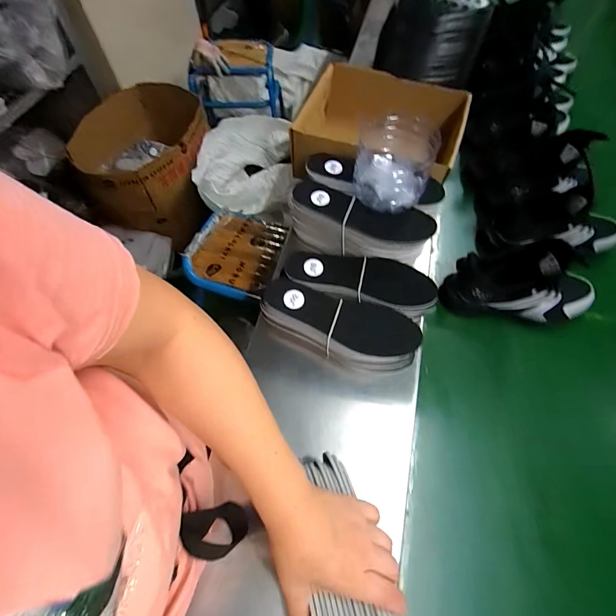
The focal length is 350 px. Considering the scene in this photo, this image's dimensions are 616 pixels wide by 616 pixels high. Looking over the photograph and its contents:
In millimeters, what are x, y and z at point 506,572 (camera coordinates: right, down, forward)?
(235, 314, 409)

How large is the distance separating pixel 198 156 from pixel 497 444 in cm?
120.9

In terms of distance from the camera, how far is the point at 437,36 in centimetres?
61.2

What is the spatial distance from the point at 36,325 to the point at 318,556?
25.1 cm

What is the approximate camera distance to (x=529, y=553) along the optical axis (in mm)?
414

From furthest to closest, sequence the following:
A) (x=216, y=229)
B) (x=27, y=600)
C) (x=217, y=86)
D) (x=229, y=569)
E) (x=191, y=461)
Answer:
(x=217, y=86) → (x=216, y=229) → (x=229, y=569) → (x=191, y=461) → (x=27, y=600)

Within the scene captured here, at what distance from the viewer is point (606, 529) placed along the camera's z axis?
41.7 centimetres

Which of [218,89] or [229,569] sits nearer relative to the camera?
[229,569]

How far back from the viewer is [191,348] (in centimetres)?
25.4

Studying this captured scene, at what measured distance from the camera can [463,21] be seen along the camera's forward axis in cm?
59.3

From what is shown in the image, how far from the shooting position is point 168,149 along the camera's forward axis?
3.949 feet

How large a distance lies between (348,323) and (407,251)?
0.149 meters

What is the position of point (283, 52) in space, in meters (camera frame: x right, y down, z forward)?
(-0.128, -1.320, 1.780)

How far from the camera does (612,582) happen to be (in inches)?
15.02

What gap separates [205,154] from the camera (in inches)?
47.63

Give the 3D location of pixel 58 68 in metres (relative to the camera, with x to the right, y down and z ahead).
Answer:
(-0.753, -0.721, 1.040)

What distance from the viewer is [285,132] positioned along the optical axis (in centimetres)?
127.6

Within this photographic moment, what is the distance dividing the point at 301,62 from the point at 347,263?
1713 mm

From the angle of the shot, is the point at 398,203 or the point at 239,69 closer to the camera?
the point at 398,203

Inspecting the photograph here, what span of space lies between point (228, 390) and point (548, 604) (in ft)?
1.425

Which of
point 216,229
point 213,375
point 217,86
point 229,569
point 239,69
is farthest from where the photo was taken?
point 217,86

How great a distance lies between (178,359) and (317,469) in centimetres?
20.4

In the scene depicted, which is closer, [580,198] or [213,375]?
[213,375]
